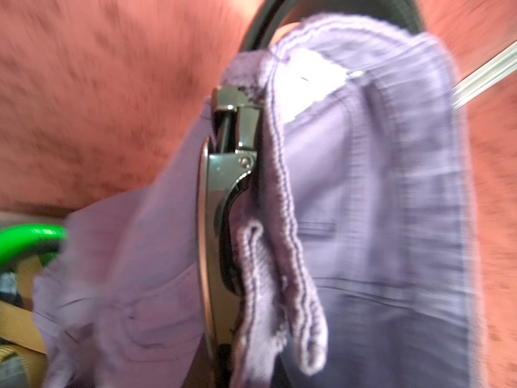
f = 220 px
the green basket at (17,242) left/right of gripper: Left
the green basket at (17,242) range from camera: 35.2 centimeters
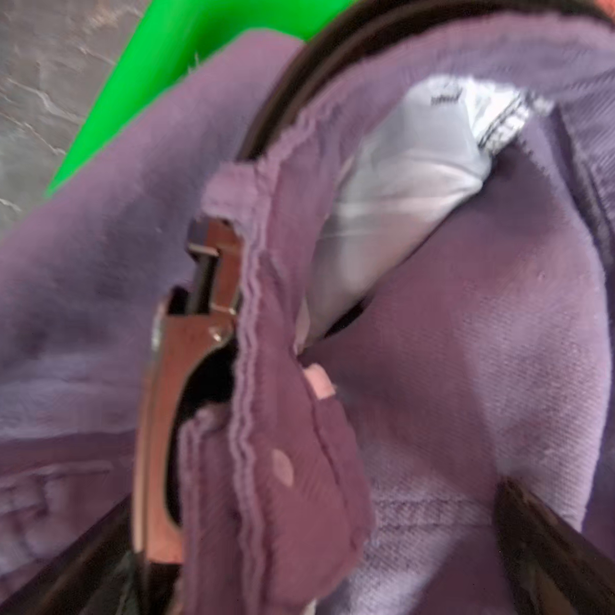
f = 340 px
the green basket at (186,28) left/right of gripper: Left
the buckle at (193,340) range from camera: 6.7 centimeters
